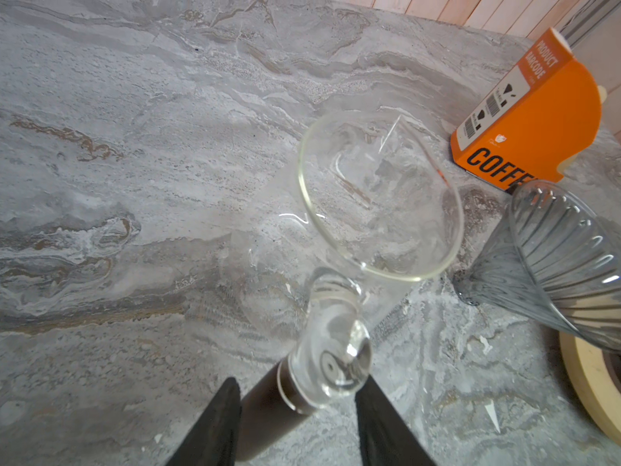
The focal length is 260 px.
<question>Determine the axial distance between the fingertips and the orange COFFEE box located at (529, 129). (in inches) Number only.</question>
<answer>8.2</answer>
<question>Which side of the fingers is the orange COFFEE box on, and how far over in inches? Number only. Count right as positive.</question>
<answer>9.1</answer>
<question>wrist view, how much up or down to line the jaws with the orange COFFEE box in inches? Number only. Positive means up.</question>
<answer>2.5</answer>
